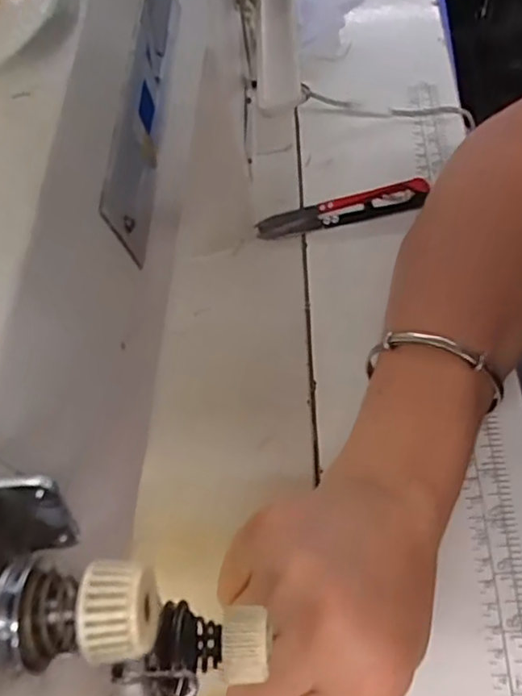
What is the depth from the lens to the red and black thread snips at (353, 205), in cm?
39.0
